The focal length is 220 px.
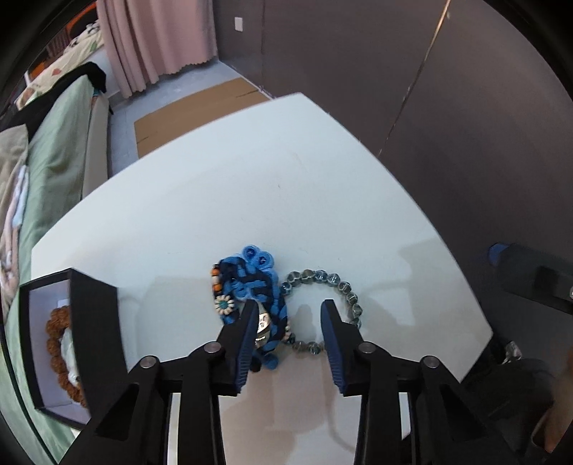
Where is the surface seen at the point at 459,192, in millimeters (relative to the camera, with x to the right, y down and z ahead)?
(415, -134, 403)

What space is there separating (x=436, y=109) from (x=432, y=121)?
0.112 feet

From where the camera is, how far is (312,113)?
8.62 inches

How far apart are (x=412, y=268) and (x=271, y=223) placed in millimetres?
121

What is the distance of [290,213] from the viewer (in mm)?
173

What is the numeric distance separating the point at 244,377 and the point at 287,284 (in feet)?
0.270

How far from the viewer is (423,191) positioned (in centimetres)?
50.6

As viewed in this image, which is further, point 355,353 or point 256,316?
point 256,316

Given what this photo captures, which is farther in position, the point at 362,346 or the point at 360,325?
the point at 360,325

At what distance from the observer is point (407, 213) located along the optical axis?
177mm

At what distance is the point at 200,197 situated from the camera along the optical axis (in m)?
0.176

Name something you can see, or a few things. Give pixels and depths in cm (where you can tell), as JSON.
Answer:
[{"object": "brown bead bracelet", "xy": [53, 339]}, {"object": "dark wall", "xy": [429, 89], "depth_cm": 31.6}, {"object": "open black box", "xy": [93, 322]}, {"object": "blue braided bracelet", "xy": [250, 282]}, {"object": "white table", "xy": [286, 178], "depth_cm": 18.5}]

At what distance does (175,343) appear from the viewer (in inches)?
5.28

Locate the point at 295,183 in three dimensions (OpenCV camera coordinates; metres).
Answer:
(0.006, -0.056, 0.184)

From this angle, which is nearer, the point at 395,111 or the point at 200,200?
the point at 200,200

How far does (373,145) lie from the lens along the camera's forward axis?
1.910ft

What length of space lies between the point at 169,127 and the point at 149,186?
92.1 cm

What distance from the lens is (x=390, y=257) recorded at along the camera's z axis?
0.534ft
